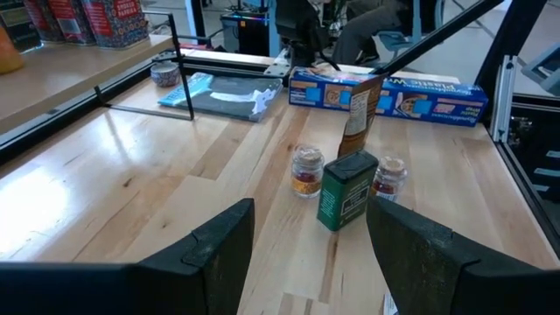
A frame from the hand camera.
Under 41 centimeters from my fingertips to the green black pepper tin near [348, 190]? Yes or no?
yes

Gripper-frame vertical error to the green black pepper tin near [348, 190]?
7.3 centimeters down

